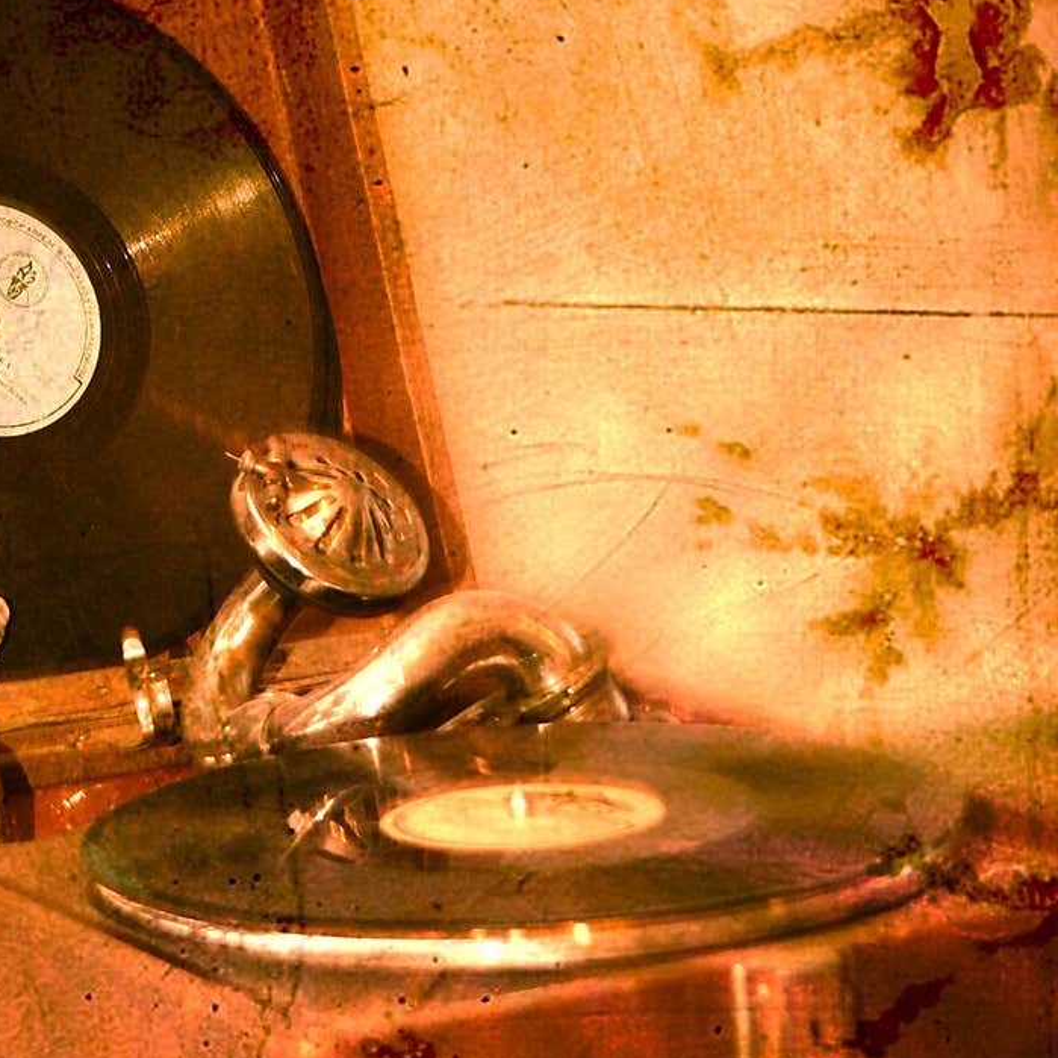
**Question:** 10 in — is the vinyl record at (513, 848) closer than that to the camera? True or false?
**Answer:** False.

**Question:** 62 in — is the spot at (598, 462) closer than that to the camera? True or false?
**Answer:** True.

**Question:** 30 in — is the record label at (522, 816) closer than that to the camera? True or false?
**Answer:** True.

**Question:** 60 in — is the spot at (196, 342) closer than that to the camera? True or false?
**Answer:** True.

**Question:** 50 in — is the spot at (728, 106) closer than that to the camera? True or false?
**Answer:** True.

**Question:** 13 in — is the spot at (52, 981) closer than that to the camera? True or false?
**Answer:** False.

